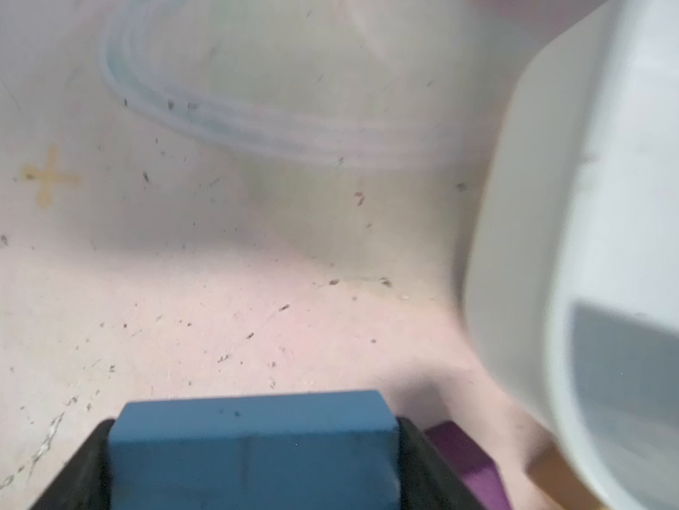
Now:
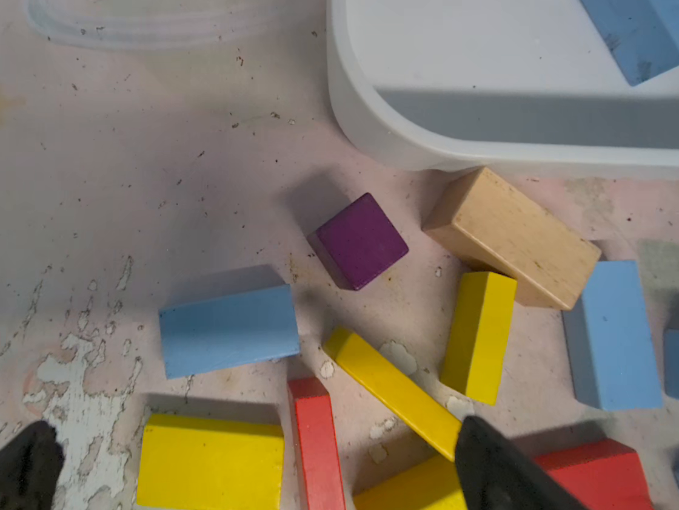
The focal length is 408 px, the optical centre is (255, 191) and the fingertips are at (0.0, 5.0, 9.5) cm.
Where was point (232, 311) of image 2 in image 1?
out of view
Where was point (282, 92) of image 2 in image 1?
[401, 254]
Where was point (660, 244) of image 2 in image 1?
out of view
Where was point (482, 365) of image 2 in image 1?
out of view
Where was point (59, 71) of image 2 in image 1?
[130, 150]
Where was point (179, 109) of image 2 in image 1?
[269, 242]
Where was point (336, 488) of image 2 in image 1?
out of view
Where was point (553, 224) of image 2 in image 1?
out of view
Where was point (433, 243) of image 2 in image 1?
[533, 491]
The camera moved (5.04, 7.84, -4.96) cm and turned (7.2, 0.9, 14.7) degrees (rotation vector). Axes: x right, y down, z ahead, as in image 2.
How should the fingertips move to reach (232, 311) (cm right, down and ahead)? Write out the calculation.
In image 1: out of view, so can't triangulate
Estimated depth ≈ 18.5 cm
Right of the camera ≈ -1.0 cm
Down from the camera ≈ 5.1 cm
From the fingertips = (right, down, depth) − fingertips = (-1.0, 5.1, 18.5) − (0.0, 5.0, 9.5) = (-1.0, 0.1, 9.0) cm
Would closing now pinch that exact spot? no
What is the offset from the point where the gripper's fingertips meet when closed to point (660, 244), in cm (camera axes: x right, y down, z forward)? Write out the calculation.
In image 1: out of view, so can't triangulate
Estimated depth ≈ 20.6 cm
Right of the camera ≈ 20.5 cm
Down from the camera ≈ 2.4 cm
From the fingertips = (right, down, depth) − fingertips = (20.5, 2.4, 20.6) − (0.0, 5.0, 9.5) = (20.5, -2.6, 11.1) cm
Would closing now pinch that exact spot? no
